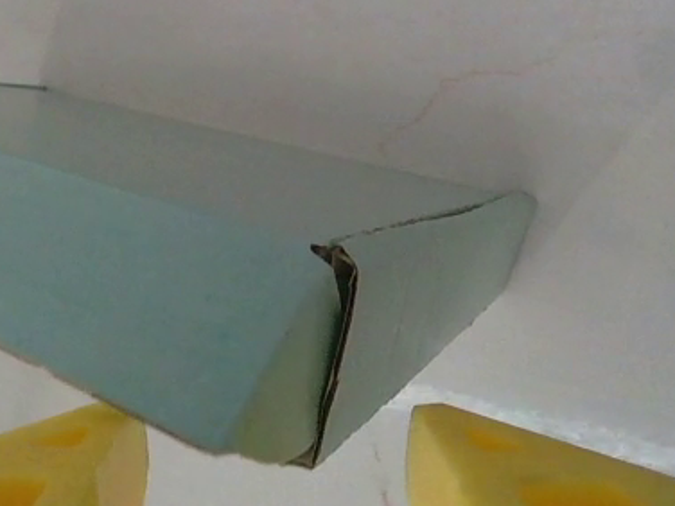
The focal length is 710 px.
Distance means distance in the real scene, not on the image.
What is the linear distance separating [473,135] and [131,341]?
0.155 m

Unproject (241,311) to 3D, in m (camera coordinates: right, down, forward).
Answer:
(-0.011, 0.006, 0.080)

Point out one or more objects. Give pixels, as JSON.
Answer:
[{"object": "box", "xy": [54, 255]}]

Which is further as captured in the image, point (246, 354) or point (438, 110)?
point (438, 110)

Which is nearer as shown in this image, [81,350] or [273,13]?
[81,350]

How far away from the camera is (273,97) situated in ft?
0.783

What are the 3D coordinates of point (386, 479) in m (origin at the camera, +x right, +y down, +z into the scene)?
(0.016, 0.078, 0.255)

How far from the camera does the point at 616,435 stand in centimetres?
21.8

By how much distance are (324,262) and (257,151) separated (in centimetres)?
12.1

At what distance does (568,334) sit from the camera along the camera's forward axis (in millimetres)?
216

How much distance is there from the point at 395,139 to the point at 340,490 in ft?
0.424

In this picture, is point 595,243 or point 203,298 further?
point 595,243

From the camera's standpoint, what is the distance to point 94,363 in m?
0.080

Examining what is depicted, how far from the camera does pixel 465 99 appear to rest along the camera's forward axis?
8.34 inches

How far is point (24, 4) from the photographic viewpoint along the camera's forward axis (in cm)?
27.8

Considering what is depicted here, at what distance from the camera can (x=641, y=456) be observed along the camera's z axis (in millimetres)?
216

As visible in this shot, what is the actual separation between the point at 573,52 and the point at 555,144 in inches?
1.01

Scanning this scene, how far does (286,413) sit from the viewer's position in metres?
0.082
